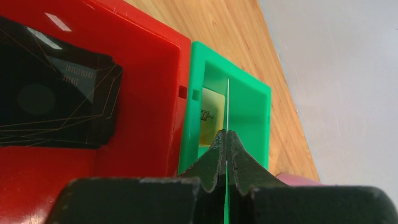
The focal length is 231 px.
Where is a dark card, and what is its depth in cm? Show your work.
Location: (52, 99)
Opposite edges: (46, 144), (61, 40)
Span in pixels = sqrt((61 - 46)**2 + (144 - 40)**2) = 105 px
Real span ~ 5.6 cm
Distance = focal length * real span / span in pixels = 231 * 5.6 / 105 = 12.3 cm
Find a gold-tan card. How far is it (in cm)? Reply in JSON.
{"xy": [210, 115], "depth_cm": 22.8}
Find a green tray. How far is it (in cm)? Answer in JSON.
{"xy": [250, 107], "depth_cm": 24.0}
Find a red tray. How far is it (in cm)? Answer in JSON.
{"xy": [143, 59], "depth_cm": 14.6}
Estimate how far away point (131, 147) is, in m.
0.142
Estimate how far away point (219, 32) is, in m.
0.306
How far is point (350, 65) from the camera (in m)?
0.423
